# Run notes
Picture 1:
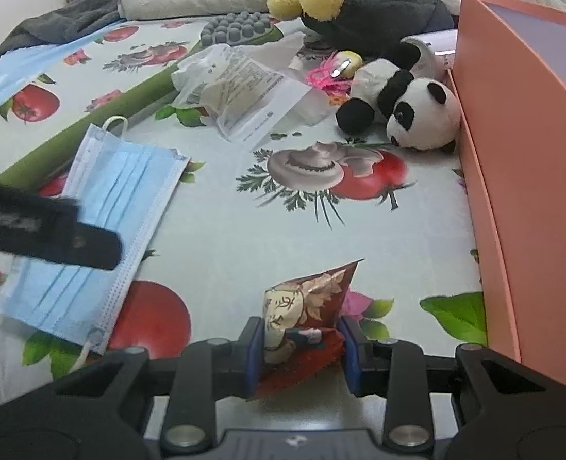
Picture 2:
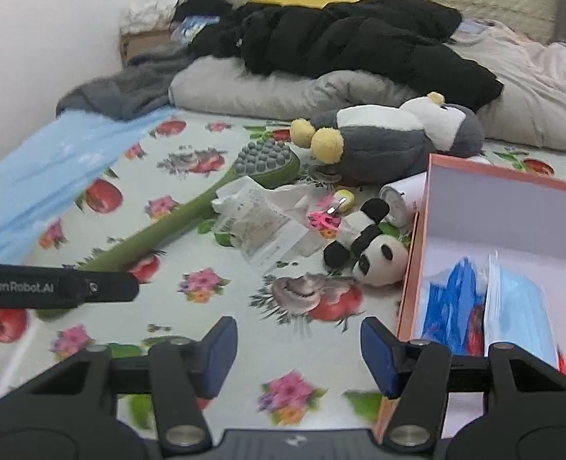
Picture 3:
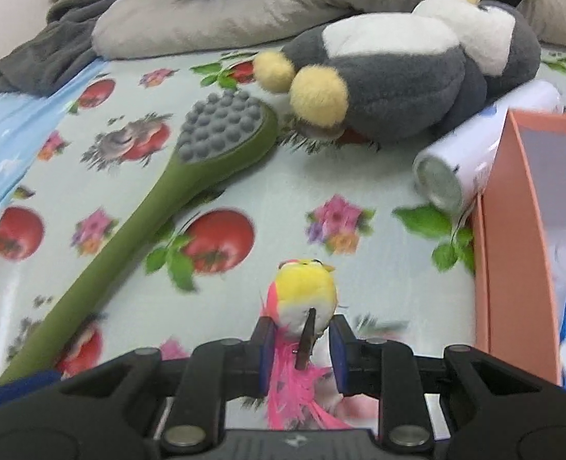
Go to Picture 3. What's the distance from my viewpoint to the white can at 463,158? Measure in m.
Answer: about 0.274 m
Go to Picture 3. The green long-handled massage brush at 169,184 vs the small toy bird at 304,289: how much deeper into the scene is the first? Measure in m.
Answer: about 0.205 m
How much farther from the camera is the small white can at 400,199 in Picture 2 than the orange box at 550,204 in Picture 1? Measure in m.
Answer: 0.356 m
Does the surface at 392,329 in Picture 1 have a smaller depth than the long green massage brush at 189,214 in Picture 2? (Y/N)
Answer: Y
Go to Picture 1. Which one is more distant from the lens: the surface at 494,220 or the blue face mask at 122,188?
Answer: the blue face mask at 122,188
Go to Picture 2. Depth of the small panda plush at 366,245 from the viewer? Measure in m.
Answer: about 0.419 m
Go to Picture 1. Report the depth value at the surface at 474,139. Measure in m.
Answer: about 0.236 m
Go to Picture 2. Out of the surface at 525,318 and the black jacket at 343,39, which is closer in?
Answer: the surface at 525,318
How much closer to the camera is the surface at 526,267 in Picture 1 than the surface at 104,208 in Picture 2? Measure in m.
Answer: 0.413 m
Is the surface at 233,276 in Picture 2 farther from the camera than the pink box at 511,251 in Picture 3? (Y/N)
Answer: Y
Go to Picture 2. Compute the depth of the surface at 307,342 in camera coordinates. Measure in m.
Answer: about 0.374 m
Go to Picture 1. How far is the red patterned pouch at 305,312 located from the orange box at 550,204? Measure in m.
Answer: about 0.104 m
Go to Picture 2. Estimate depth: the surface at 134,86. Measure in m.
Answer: about 0.941 m
